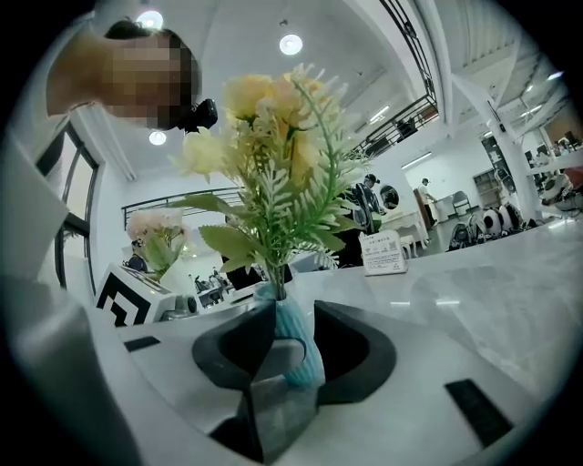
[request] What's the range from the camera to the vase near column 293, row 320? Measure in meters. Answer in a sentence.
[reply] From the lens, the vase near column 293, row 320 is about 0.12m away.
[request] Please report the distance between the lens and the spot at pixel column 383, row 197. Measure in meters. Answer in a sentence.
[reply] The camera's distance to the spot at pixel column 383, row 197 comes out to 2.85m.
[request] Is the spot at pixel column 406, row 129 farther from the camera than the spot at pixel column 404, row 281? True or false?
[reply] true
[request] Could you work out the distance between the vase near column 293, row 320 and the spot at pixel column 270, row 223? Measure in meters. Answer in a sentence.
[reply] The segment joining the vase near column 293, row 320 and the spot at pixel column 270, row 223 has a length of 0.09m.
